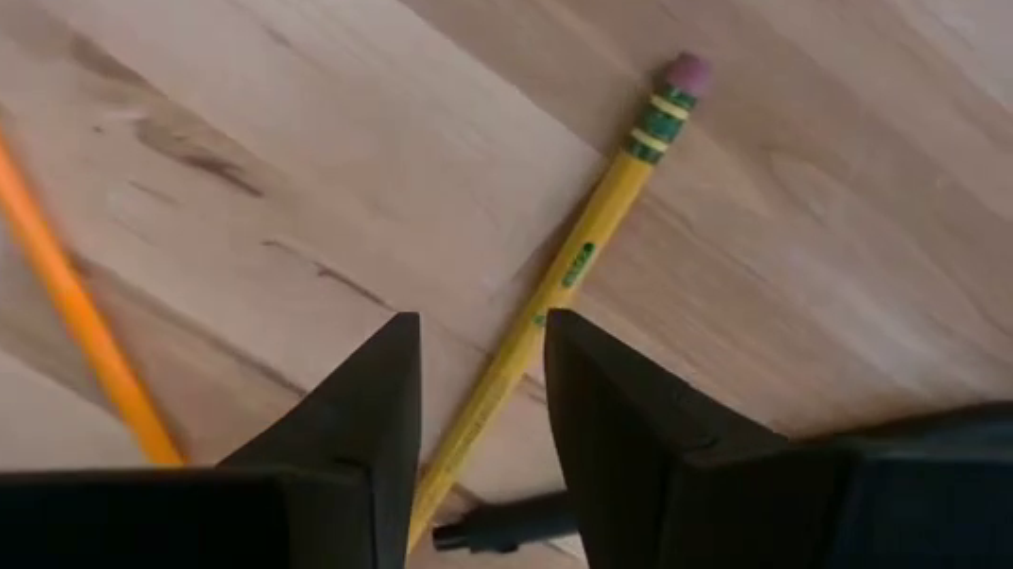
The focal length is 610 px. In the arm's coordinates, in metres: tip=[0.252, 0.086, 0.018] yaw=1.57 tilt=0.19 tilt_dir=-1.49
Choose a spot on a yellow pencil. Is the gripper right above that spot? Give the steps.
Yellow pencil: pixel (581, 248)
Going straight down, the gripper lands at: (494, 269)
Error right in the image: about 0.018 m
Error up in the image: about 0.007 m
Image right, in the arm's axes = (cos(yaw), sin(yaw)) = (cos(1.57), sin(1.57)) = (0.001, 1.000)
Image up, in the arm's axes = (-sin(yaw), cos(yaw)) = (-1.000, 0.001)
Move = error right * image right + error up * image up = 0.018 * (0.001, 1.000) + 0.007 * (-1.000, 0.001) = (-0.007, 0.018) m
New position = tip + move = (0.252, 0.086) + (-0.007, 0.018) = (0.245, 0.104) m
Length of the move = sqrt((-0.007)^2 + 0.018^2) = 0.019 m
Lined up (within 0.02 m)? 0.019 < 0.02, so yes
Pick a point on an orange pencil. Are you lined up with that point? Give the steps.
Orange pencil: pixel (53, 267)
Going straight down, the gripper lands at: (494, 269)
Error right in the image: about -0.104 m
Error up in the image: about -0.005 m
Image right, in the arm's axes = (cos(yaw), sin(yaw)) = (cos(1.57), sin(1.57)) = (0.001, 1.000)
Image up, in the arm's axes = (-sin(yaw), cos(yaw)) = (-1.000, 0.001)
Move = error right * image right + error up * image up = -0.104 * (0.001, 1.000) + (-0.005) * (-1.000, 0.001) = (0.005, -0.104) m
New position = tip + move = (0.252, 0.086) + (0.005, -0.104) = (0.257, -0.018) m
Length of the move = sqrt(0.005^2 + (-0.104)^2) = 0.104 m
Lined up (within 0.02 m)? 0.104 >= 0.02, so no
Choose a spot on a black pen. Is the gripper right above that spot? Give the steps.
Black pen: pixel (496, 530)
Going straight down, the gripper lands at: (494, 269)
Error right in the image: about 0.004 m
Error up in the image: about -0.071 m
Image right, in the arm's axes = (cos(yaw), sin(yaw)) = (cos(1.57), sin(1.57)) = (0.001, 1.000)
Image up, in the arm's axes = (-sin(yaw), cos(yaw)) = (-1.000, 0.001)
Move = error right * image right + error up * image up = 0.004 * (0.001, 1.000) + (-0.071) * (-1.000, 0.001) = (0.071, 0.004) m
New position = tip + move = (0.252, 0.086) + (0.071, 0.004) = (0.323, 0.090) m
Length of the move = sqrt(0.071^2 + 0.004^2) = 0.071 m
Lined up (within 0.02 m)? 0.071 >= 0.02, so no
